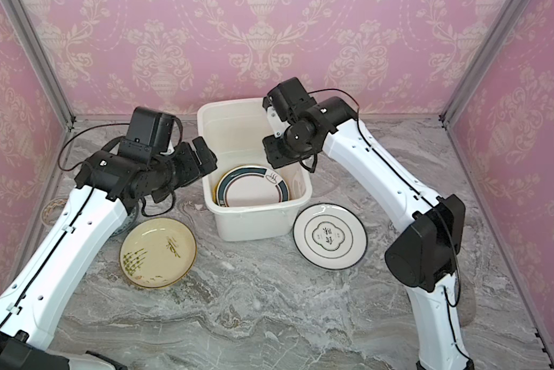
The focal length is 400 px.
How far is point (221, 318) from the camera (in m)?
0.855
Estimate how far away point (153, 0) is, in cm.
97.6
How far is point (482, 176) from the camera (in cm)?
112.2
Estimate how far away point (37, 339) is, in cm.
41.4
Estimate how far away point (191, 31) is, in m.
1.039
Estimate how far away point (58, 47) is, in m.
1.079
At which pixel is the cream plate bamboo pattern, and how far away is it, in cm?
(155, 252), 94.6 cm
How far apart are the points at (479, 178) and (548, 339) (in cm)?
42.9
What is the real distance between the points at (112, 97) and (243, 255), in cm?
63.9
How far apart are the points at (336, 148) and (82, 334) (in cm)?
65.7
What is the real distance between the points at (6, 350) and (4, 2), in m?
0.840
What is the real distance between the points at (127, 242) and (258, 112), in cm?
45.5
